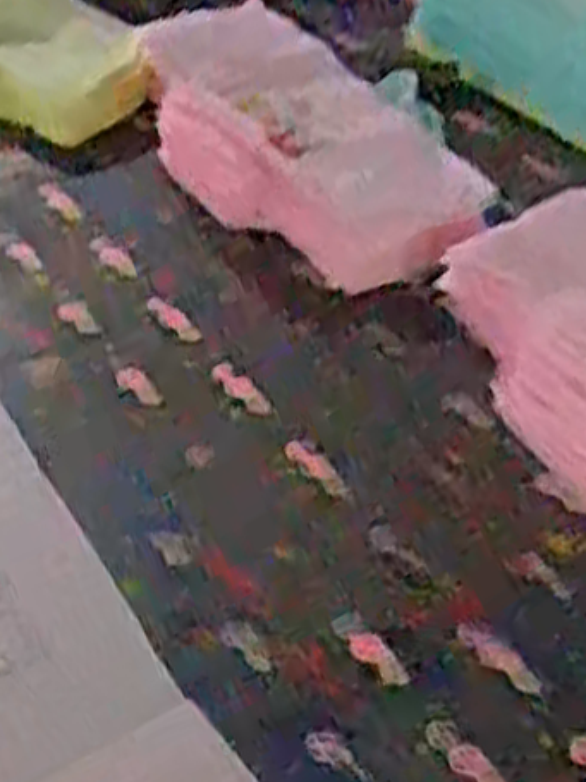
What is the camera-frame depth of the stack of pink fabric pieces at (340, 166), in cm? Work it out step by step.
Edges: (141, 31), (435, 268)
True span parallel to the image plane ≈ 27.0 cm
Apparent span = √((435 − 141)² + (268 − 31)²) = 378 px
Focal length ≈ 1220 px
Depth = focal length × true span / apparent span = 1220 × 27.0 / 378 = 87.1 cm
